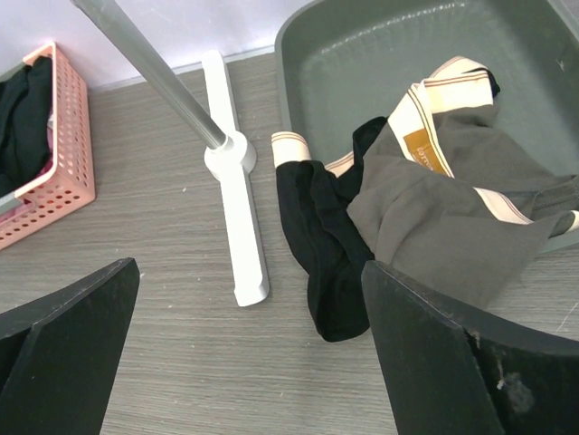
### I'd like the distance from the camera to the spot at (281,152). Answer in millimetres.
375

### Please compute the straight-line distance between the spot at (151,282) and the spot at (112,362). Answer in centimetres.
33.2

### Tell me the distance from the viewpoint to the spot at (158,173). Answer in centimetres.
50.9

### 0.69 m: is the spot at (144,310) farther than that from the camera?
nope

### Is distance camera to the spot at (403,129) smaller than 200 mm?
nope

